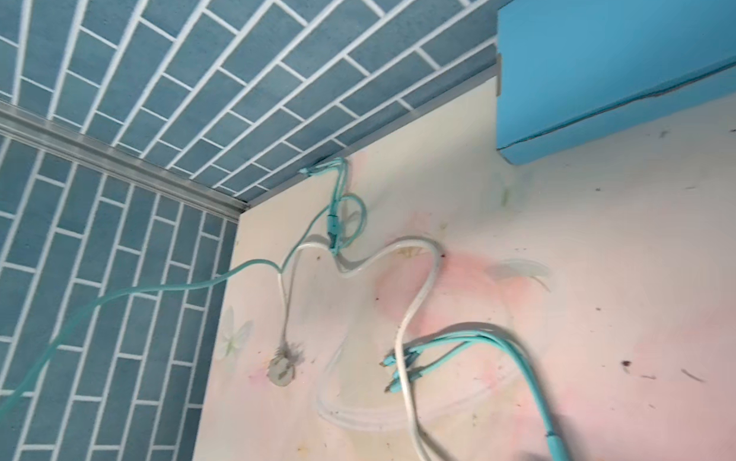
(1) Quick one: depth of point (728, 387)?
(A) 20 centimeters (B) 63 centimeters (C) 35 centimeters
Solution: A
(2) depth of point (609, 407)
(A) 23 centimeters (B) 14 centimeters (C) 38 centimeters (D) 9 centimeters
Solution: A
(3) Okay, point (235, 15) versus point (606, 122): which one's closer to the camera?
(A) point (606, 122) (B) point (235, 15)
Solution: A
(4) distance from point (296, 2) to point (694, 73)?
(A) 17 centimeters (B) 31 centimeters
Solution: B
(5) Can you tell me which is farther away, point (694, 73) or point (296, 2)?
(A) point (694, 73) (B) point (296, 2)
Solution: B
(6) Depth reading at point (527, 252)?
(A) 19 centimeters (B) 48 centimeters (C) 30 centimeters
Solution: C
